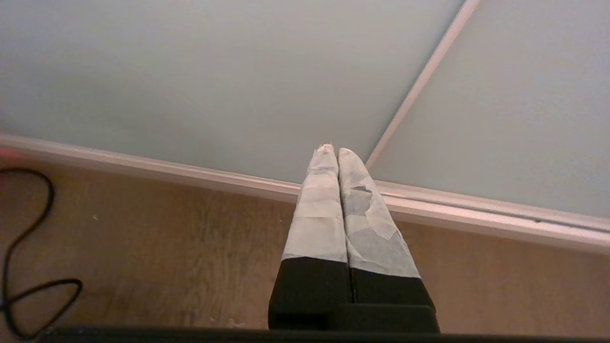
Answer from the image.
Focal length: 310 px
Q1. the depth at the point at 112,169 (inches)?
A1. about 27.3 inches

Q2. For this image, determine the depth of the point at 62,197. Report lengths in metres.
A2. about 0.656 metres

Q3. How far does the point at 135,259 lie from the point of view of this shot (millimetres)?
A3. about 620 millimetres

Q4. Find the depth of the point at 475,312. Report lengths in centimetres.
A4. about 72.4 centimetres

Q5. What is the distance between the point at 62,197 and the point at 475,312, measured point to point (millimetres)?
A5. about 983 millimetres

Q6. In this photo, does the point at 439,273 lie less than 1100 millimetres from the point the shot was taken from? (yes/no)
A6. yes

